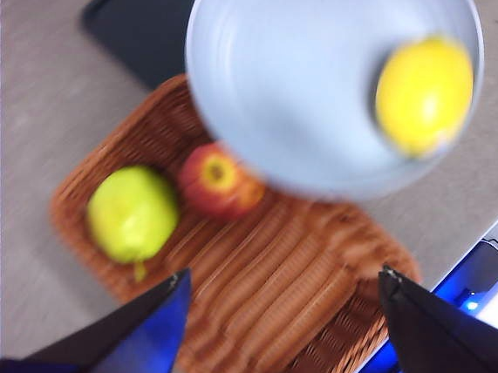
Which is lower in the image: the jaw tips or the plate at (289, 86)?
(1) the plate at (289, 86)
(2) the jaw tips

2

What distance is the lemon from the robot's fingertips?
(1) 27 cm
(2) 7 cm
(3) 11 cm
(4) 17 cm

4

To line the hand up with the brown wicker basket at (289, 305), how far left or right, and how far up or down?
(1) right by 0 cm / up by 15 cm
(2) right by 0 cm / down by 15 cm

2

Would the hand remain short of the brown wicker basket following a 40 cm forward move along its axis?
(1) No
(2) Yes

1

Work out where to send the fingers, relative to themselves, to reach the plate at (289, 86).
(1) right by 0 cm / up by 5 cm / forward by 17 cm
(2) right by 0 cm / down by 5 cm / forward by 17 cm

1

